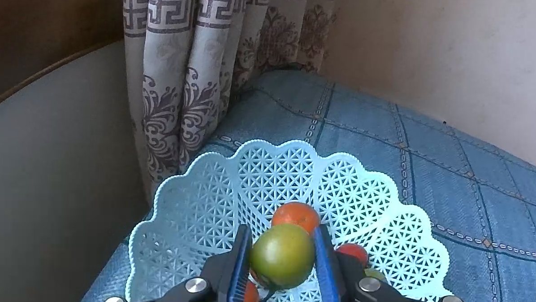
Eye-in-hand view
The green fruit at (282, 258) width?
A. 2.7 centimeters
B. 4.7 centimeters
A. 2.7 centimeters
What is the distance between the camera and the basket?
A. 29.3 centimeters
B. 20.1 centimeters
B. 20.1 centimeters
